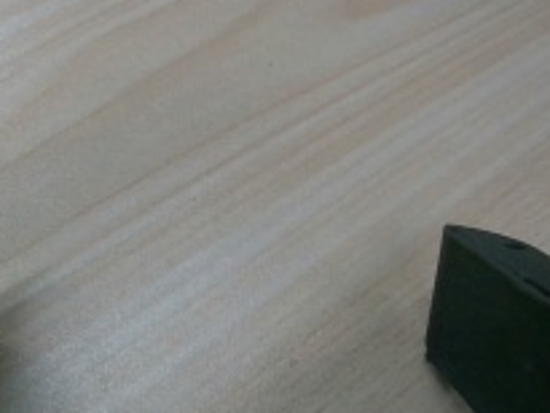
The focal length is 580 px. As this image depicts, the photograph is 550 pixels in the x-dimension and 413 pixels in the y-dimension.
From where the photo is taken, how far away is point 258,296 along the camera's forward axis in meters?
0.113

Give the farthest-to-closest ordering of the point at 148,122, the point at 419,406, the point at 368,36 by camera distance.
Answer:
the point at 368,36
the point at 148,122
the point at 419,406

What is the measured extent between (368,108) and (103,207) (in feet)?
0.213

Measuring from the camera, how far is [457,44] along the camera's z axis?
155 millimetres

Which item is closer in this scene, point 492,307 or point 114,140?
point 492,307

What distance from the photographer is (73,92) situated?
0.129 m

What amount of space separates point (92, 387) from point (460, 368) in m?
0.060

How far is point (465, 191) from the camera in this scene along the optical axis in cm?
13.3

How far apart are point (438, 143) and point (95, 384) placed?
9.0 centimetres

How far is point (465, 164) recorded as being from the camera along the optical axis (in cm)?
13.7

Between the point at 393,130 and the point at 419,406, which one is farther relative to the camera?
the point at 393,130

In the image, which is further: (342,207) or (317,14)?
(317,14)

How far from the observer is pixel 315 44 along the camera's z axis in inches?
5.83

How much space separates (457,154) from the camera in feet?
0.451

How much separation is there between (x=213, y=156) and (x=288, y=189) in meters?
0.017

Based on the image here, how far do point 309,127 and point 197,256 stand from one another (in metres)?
0.041

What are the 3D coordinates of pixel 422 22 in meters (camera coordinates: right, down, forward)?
(0.036, -0.047, 0.158)

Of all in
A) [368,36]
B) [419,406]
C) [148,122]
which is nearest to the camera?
[419,406]

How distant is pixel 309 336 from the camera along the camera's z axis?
111 millimetres

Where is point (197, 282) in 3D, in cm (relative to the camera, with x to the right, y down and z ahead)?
(-1.5, 1.5, 11.2)

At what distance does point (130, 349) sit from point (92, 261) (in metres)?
0.019

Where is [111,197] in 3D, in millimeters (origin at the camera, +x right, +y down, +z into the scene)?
(-34, -2, 117)

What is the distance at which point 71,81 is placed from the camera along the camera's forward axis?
0.130m
